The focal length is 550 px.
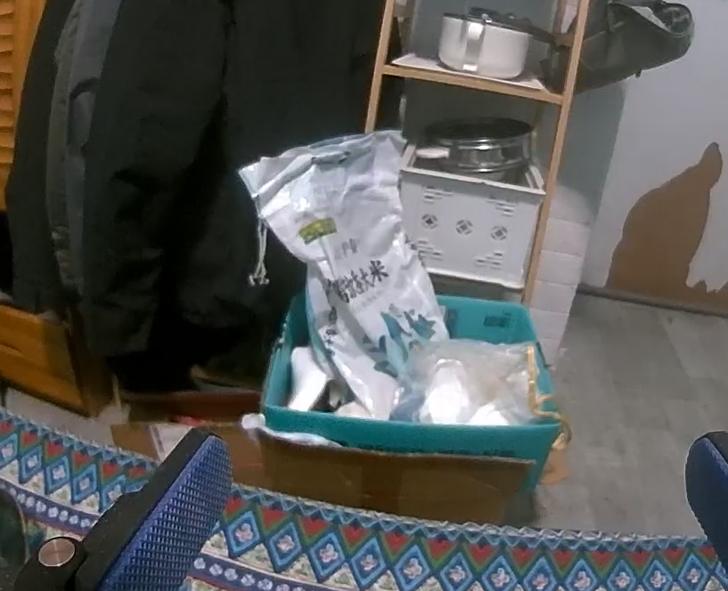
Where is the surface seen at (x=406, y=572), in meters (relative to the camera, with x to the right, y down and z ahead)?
(0.028, 0.228, 0.412)

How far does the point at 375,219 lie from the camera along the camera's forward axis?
28.49 inches

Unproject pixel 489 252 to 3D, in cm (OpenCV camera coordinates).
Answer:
(19.3, -6.7, 83.1)

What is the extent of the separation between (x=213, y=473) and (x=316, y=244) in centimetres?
53.6

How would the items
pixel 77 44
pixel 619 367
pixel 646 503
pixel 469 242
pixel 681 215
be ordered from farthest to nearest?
pixel 681 215, pixel 619 367, pixel 646 503, pixel 469 242, pixel 77 44

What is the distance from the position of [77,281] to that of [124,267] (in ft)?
0.38

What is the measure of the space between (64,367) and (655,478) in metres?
1.21

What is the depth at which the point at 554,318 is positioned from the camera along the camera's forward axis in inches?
49.06

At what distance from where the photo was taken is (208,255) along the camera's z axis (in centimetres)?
76.2

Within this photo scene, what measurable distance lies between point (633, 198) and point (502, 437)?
1233mm

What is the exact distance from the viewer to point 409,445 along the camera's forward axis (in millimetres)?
616

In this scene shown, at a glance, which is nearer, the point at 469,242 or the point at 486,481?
the point at 486,481

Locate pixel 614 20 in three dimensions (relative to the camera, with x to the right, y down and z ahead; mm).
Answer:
(373, -431, 712)

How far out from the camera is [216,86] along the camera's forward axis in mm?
636

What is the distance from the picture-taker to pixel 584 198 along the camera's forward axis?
1094 millimetres

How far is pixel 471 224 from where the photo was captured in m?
0.82

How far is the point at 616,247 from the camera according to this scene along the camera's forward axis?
161.9cm

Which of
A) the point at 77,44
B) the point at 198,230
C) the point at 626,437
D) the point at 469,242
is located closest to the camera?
the point at 77,44

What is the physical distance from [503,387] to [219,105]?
1.640 feet

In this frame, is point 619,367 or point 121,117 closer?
point 121,117

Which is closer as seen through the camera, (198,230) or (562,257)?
(198,230)

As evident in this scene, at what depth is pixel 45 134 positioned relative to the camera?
0.66m

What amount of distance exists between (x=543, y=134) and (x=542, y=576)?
0.82m
